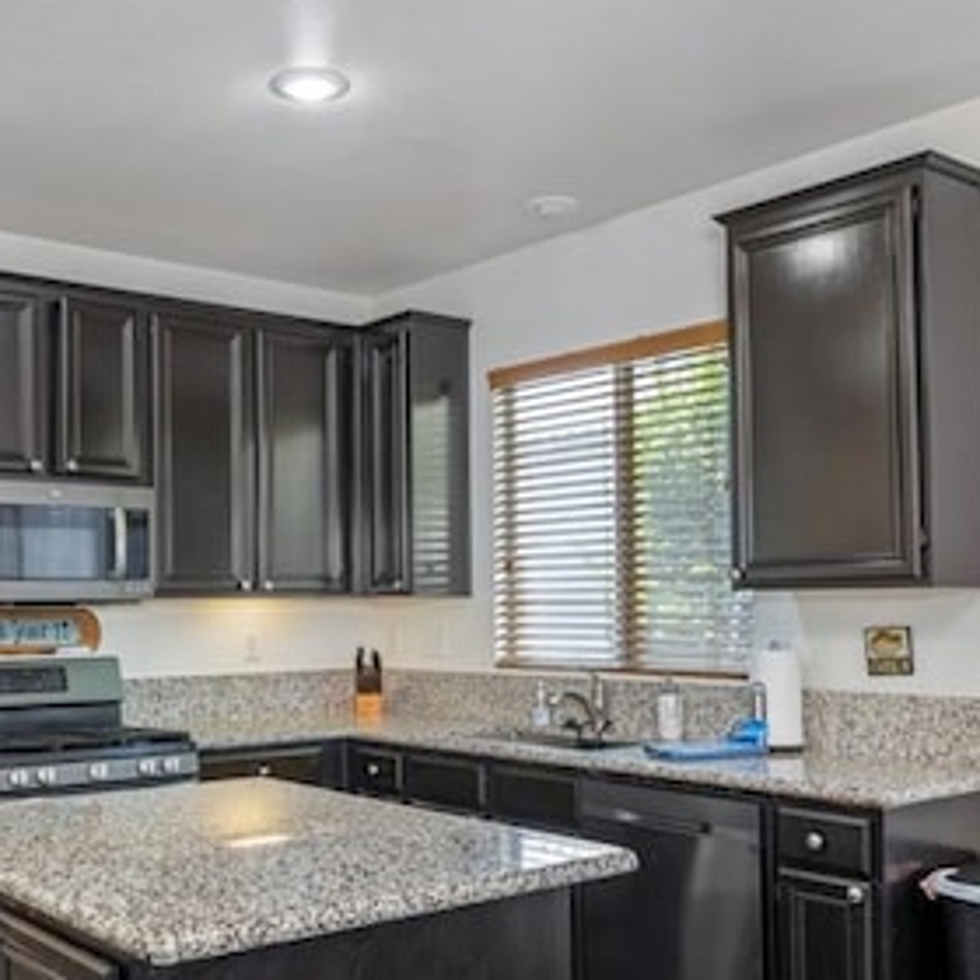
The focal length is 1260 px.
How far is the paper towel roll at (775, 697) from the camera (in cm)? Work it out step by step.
Edge pixels: (774, 642), (785, 752)
True size ≈ 31.9 cm
Size in pixels = √((785 − 774)² + (752 − 642)²) = 111 px
Distance = focal length × true size / size in pixels = 1260 × 31.9 / 111 = 362.1 cm
